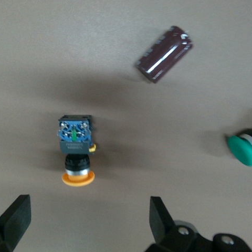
in-plane offset from the gripper axis to the green-capped button seen at (248, 148): Right by 167 mm, up by 30 mm
forward reach from the fingertips to the green-capped button seen at (248, 148): 57 mm
